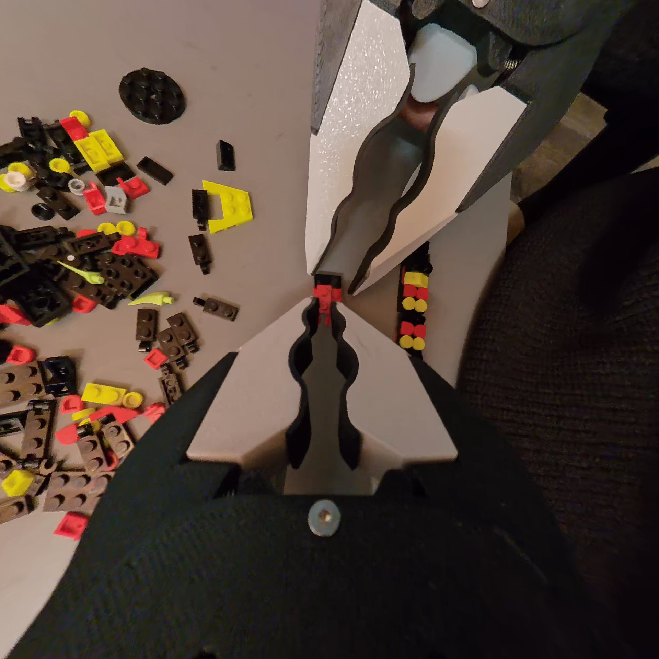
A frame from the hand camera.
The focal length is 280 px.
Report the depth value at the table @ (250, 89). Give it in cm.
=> ~17.6 cm
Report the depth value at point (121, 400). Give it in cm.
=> ~13.1 cm
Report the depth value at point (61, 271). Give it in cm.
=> ~13.1 cm
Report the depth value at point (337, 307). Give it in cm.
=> ~12.4 cm
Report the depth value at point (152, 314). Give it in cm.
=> ~14.0 cm
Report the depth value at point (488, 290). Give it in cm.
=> ~20.0 cm
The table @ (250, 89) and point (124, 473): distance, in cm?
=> ~21.8 cm
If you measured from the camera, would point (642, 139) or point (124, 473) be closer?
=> point (124, 473)
